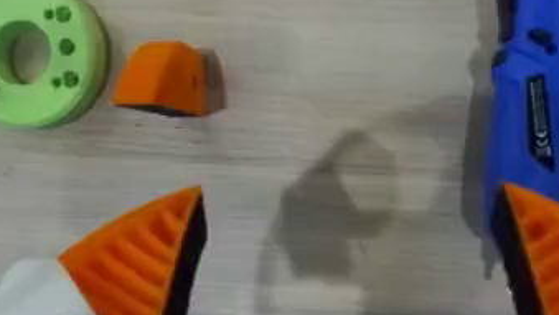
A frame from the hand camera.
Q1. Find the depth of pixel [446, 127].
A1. 357 millimeters

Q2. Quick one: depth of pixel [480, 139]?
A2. 353 millimeters

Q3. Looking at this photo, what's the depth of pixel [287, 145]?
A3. 372 millimeters

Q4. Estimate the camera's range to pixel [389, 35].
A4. 362 millimeters

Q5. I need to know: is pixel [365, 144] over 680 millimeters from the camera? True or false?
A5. False

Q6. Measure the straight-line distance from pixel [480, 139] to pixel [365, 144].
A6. 69 millimeters

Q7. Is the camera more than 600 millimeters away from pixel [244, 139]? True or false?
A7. False

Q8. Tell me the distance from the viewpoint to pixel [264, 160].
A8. 374 millimeters

